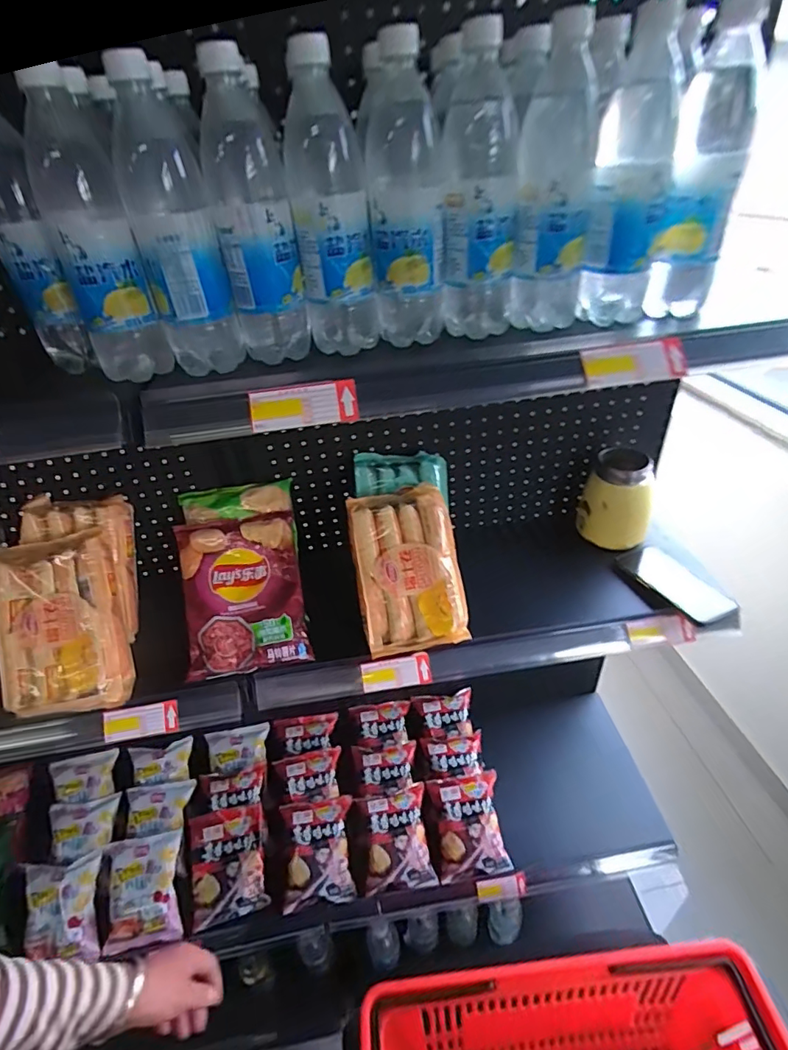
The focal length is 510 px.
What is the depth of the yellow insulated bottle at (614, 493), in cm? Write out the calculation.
Opposite edges: (615, 447), (616, 552)
Actual size ≈ 16.9 cm
Apparent size = √((616 - 615)² + (552 - 447)²) = 105 px
Depth = focal length × actual size / apparent size = 510 × 16.9 / 105 = 82.1 cm
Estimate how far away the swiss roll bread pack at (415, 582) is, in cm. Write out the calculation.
Opposite edges: (394, 492), (424, 650)
Actual size ≈ 21.8 cm
Apparent size = √((424 - 394)² + (650 - 492)²) = 161 px
Depth = focal length × actual size / apparent size = 510 × 21.8 / 161 = 69.1 cm
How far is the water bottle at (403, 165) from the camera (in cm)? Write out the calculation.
Opposite edges: (394, 24), (411, 345)
Actual size ≈ 28.7 cm
Apparent size = √((411 - 394)² + (345 - 24)²) = 321 px
Depth = focal length × actual size / apparent size = 510 × 28.7 / 321 = 45.6 cm
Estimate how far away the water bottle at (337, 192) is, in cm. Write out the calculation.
Opposite edges: (303, 31), (352, 355)
Actual size ≈ 29.5 cm
Apparent size = √((352 - 303)² + (355 - 31)²) = 328 px
Depth = focal length × actual size / apparent size = 510 × 29.5 / 328 = 45.9 cm
